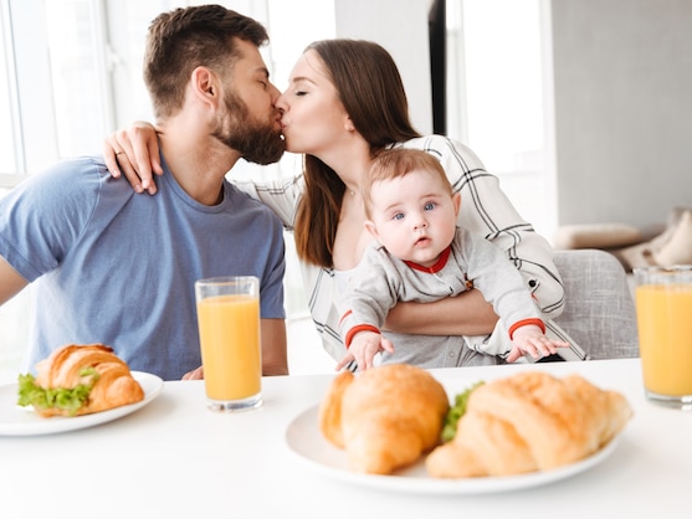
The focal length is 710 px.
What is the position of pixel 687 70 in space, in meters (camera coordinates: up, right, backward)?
(1.58, 2.84, -5.93)

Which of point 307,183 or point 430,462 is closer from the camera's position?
point 430,462

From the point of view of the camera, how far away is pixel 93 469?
2.61 feet

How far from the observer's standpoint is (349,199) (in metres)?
2.18

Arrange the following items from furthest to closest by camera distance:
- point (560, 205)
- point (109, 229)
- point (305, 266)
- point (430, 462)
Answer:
point (560, 205) > point (305, 266) > point (109, 229) > point (430, 462)

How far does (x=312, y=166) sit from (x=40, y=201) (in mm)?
848

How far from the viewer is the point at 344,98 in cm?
206

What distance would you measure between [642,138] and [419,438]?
607 centimetres

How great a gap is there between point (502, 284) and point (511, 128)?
198 inches

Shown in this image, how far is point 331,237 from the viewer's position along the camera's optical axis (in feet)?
6.82

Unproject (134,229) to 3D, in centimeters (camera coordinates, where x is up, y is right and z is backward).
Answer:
(7, -51, -171)

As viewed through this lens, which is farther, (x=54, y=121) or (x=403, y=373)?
(x=54, y=121)

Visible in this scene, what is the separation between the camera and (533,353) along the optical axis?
135cm

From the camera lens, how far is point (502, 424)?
64 cm

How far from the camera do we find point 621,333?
6.17 ft

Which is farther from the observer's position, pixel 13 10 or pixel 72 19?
pixel 72 19

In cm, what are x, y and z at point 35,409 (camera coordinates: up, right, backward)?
(-20, -42, -96)

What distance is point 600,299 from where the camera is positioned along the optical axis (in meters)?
1.89

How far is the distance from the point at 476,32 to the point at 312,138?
467 cm

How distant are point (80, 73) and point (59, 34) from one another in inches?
14.5

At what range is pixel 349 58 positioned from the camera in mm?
2067

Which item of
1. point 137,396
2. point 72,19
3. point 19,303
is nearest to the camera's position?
point 137,396

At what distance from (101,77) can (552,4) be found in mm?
3782
